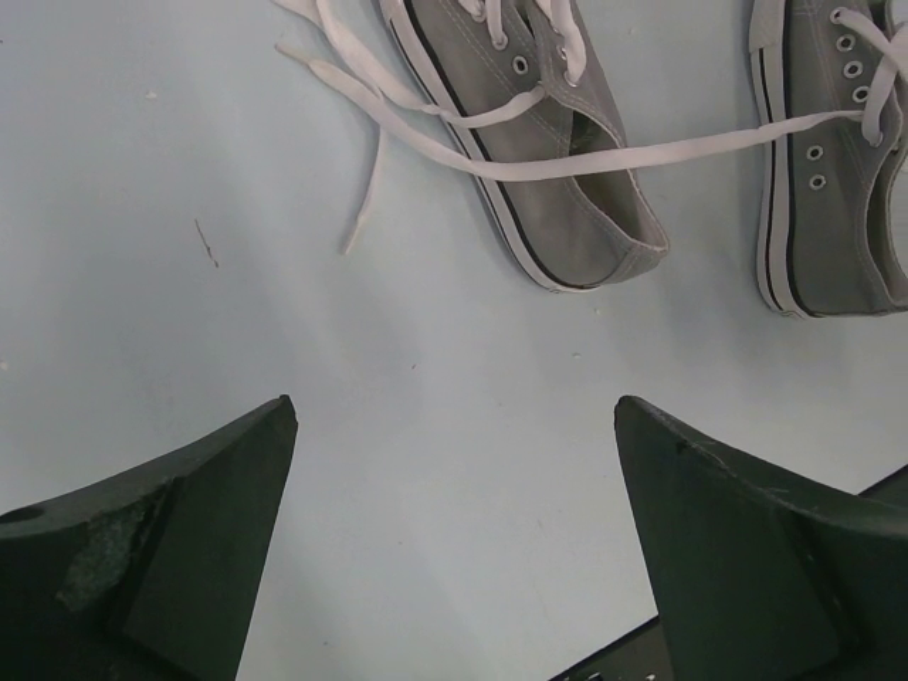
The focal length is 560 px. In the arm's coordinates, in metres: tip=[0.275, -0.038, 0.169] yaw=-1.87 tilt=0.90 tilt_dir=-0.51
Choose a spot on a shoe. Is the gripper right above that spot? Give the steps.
Shoe: at (825, 56)
Going straight down, the gripper lands at: (382, 373)
Offset right in the picture ≈ 0.256 m
Offset up in the picture ≈ 0.184 m
Picture right, in the arm's axes = (cos(yaw), sin(yaw)) = (cos(-1.87), sin(-1.87)) = (-0.295, -0.956)
Picture up, in the arm's axes = (-sin(yaw), cos(yaw)) = (0.956, -0.295)
Move = offset right * picture right + offset up * picture up = 0.256 * (-0.295, -0.956) + 0.184 * (0.956, -0.295) = (0.100, -0.299) m
Target = tip + move = (0.275, -0.038) + (0.100, -0.299) = (0.375, -0.337) m
Length of the move = sqrt(0.100^2 + (-0.299)^2) = 0.315 m
Lined up (within 0.02 m)? 0.315 >= 0.02, so no
